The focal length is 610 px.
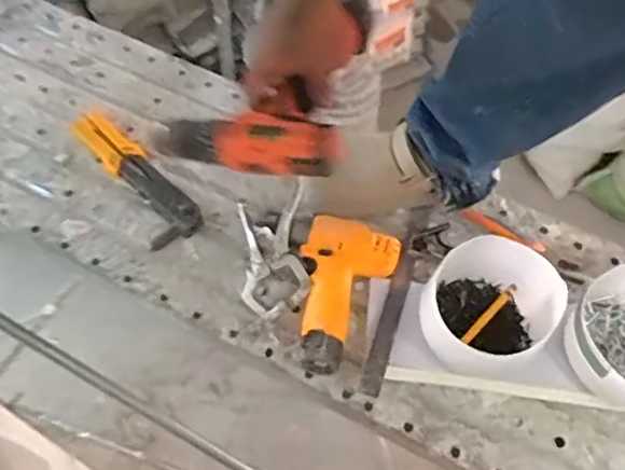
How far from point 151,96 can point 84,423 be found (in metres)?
1.287

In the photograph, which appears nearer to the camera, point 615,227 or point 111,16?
point 111,16

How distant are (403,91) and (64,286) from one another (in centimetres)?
160.6

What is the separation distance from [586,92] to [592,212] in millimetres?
1949

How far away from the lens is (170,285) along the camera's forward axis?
78.8cm

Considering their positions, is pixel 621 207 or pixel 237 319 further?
pixel 621 207

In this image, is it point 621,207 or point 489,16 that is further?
point 621,207

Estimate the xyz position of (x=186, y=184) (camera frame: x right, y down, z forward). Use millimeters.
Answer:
(-174, -70, 846)

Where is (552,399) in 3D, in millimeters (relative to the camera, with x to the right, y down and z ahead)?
(284, 194, 722)

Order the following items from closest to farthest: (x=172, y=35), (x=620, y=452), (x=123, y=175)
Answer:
(x=620, y=452) < (x=123, y=175) < (x=172, y=35)

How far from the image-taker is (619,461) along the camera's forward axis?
0.690 meters

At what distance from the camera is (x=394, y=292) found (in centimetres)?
76.9

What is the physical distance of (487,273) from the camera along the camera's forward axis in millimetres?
764

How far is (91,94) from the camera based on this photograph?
95.3 cm

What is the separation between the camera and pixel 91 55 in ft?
3.313

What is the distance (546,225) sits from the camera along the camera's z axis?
86.1cm

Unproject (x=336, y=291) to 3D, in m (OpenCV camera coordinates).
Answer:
(0.030, 0.069, 0.744)

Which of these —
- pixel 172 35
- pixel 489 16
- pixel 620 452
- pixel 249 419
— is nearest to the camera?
pixel 489 16

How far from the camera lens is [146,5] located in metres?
2.066

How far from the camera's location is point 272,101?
637mm

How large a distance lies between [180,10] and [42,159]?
1.527 m

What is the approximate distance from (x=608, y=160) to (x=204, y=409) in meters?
1.778

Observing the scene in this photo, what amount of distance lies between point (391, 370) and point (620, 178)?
2.036m
